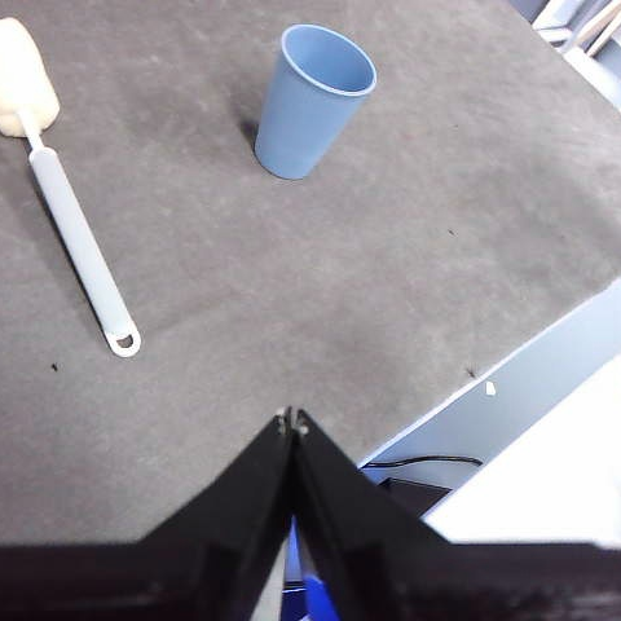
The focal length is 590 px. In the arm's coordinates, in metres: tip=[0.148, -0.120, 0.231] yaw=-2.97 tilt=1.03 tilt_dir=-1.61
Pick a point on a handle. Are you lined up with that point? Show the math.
Handle: pixel (119, 329)
Where the gripper would land if it went straight down: (146, 611)
Offset right in the picture ≈ -0.042 m
Offset up in the picture ≈ 0.160 m
Picture right, in the arm's axes = (cos(yaw), sin(yaw)) = (cos(-2.97), sin(-2.97)) = (-0.985, -0.171)
Picture up, in the arm's axes = (-sin(yaw), cos(yaw)) = (0.171, -0.985)
Move = offset right × picture right + offset up × picture up = -0.042 × (-0.985, -0.171) + 0.160 × (0.171, -0.985) = (0.069, -0.150) m
New position = tip + move = (0.148, -0.120) + (0.069, -0.150) = (0.217, -0.270) m
Distance to move = √(0.069² + (-0.150)²) = 0.165 m
Lined up (within 0.02 m)? 0.165 ≥ 0.02, so no
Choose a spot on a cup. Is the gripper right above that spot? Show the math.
Cup: pixel (317, 113)
Where the gripper would land if it went straight down: (146, 611)
Offset right in the picture ≈ 0.072 m
Offset up in the picture ≈ 0.345 m
Picture right, in the arm's axes = (cos(yaw), sin(yaw)) = (cos(-2.97), sin(-2.97)) = (-0.985, -0.171)
Picture up, in the arm's axes = (-sin(yaw), cos(yaw)) = (0.171, -0.985)
Move = offset right × picture right + offset up × picture up = 0.072 × (-0.985, -0.171) + 0.345 × (0.171, -0.985) = (-0.012, -0.352) m
New position = tip + move = (0.148, -0.120) + (-0.012, -0.352) = (0.136, -0.472) m
Distance to move = √((-0.012)² + (-0.352)²) = 0.352 m
Lined up (within 0.02 m)? 0.352 ≥ 0.02, so no
